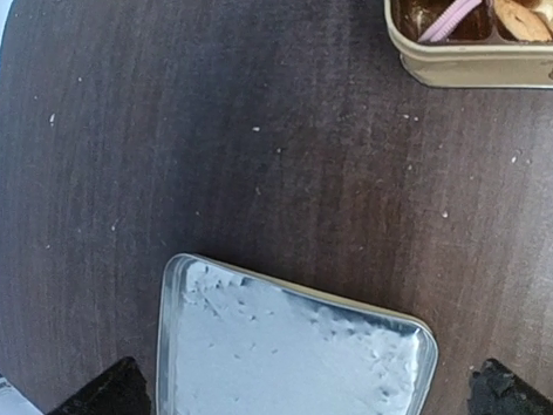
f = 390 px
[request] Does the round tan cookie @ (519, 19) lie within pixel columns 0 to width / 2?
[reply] no
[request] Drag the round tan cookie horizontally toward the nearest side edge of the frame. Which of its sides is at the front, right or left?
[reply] right
